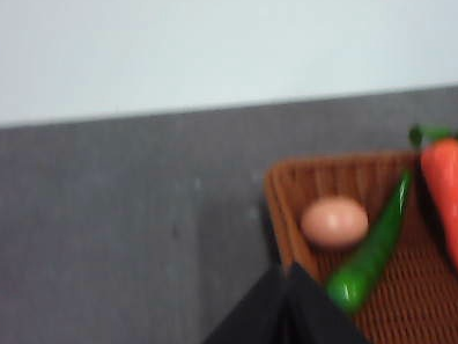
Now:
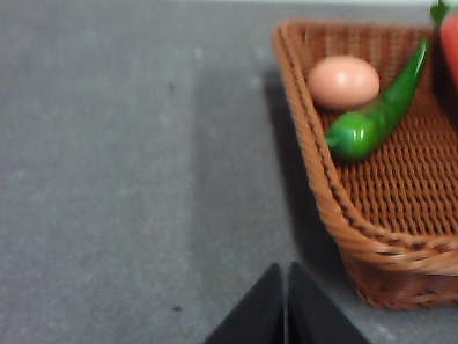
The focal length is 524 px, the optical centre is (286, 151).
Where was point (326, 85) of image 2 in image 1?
[318, 227]
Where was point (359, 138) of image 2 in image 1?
[351, 294]
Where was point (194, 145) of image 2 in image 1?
[201, 301]
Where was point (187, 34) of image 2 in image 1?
[186, 161]
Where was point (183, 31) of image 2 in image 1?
[181, 159]
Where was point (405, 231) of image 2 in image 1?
out of view
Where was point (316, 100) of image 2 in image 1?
[310, 241]
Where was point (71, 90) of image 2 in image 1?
[82, 248]
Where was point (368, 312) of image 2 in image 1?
out of view
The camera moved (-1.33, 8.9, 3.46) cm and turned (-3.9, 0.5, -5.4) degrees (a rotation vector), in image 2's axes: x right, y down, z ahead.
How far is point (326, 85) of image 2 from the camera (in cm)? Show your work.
Match in image 1: (318, 227)
Lens distortion: small
Without the rotation = (318, 227) rotated by (3.9, -0.5, 5.4) degrees = (308, 193)
Parallax in y = 193 - 85 = 108 px
Pixels from centre = 193 - 151 = 42 px
Depth = (focal length · move down - pixels from centre · move ahead) / parallax = (524 · 8.9 - 42 · 3.46) / 108 = (4663.6 - 145.32) / 108 = 4518.28 / 108 = 41.8 cm
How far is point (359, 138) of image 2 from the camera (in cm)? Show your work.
Match in image 1: (351, 294)
Lens distortion: small
Without the rotation = (351, 294) rotated by (3.9, -0.5, 5.4) degrees = (334, 261)
Parallax in y = 261 - 138 = 123 px
Pixels from centre = 261 - 151 = 110 px
Depth = (focal length · move down - pixels from centre · move ahead) / parallax = (524 · 8.9 - 110 · 3.46) / 123 = (4663.6 - 380.6) / 123 = 4283 / 123 = 34.8 cm
